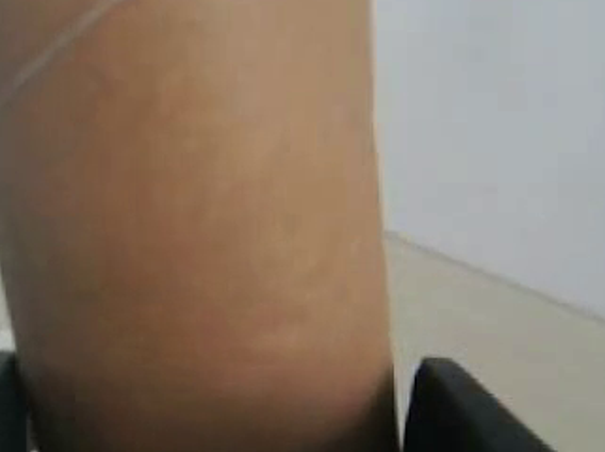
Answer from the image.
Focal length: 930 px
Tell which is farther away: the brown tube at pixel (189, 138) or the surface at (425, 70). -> Of the brown tube at pixel (189, 138) and the surface at (425, 70), the one farther from the camera is the surface at (425, 70).
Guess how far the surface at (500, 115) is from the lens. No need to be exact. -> The surface at (500, 115) appears at a camera distance of 61 cm.
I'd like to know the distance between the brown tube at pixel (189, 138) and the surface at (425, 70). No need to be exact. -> The estimated distance from the surface at (425, 70) to the brown tube at pixel (189, 138) is 57 cm.
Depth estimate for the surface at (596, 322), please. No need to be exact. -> The surface at (596, 322) is at a depth of 65 cm.
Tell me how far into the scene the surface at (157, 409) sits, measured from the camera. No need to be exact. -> The camera sees the surface at (157, 409) at a depth of 9 cm.
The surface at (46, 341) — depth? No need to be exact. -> The depth of the surface at (46, 341) is 10 cm.
